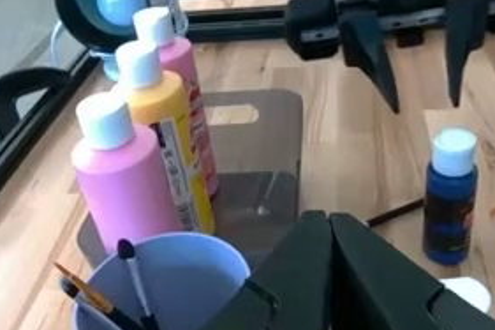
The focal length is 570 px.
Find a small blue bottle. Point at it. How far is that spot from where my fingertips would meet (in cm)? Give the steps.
Where the fingertips would meet: at (329, 249), depth ≈ 11.0 cm
Small blue bottle: at (451, 173), depth ≈ 37.1 cm
Ahead = object depth - fingertip depth = 37.1 - 11.0 = 26.1 cm
Right of the fingertips ≈ 10.4 cm
Down from the fingertips ≈ -0.3 cm
Distance = sqrt(ahead^2 + right^2 + down^2) = sqrt(26.1^2 + 10.4^2 + (-0.3)^2) = 28.1 cm
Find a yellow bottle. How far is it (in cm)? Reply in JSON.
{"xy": [154, 90], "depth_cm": 37.7}
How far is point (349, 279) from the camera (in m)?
0.08
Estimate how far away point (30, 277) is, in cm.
44.9
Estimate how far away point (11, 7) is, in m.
3.75
